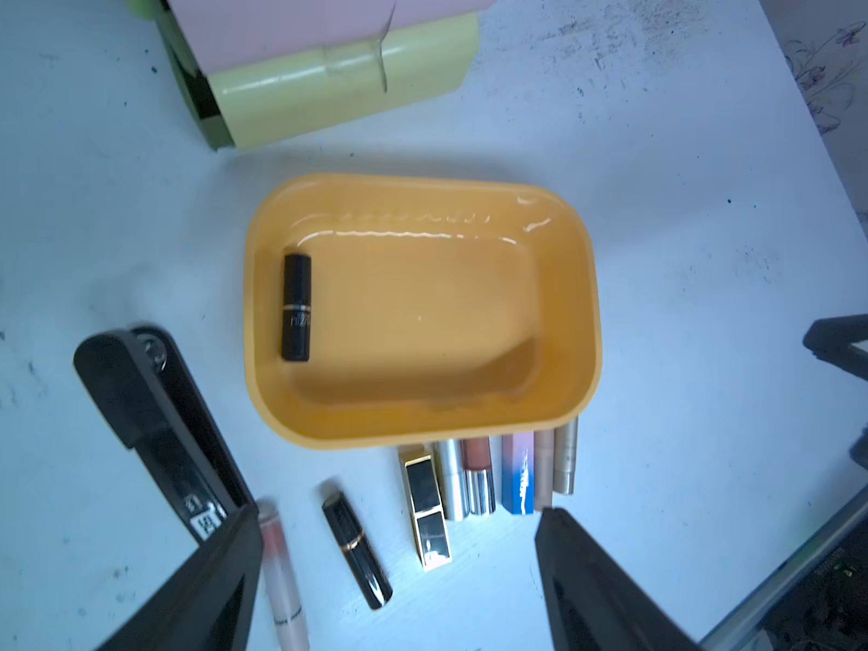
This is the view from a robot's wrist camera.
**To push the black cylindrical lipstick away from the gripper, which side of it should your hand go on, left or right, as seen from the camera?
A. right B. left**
A. right

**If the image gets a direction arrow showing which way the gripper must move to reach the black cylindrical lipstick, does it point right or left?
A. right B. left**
B. left

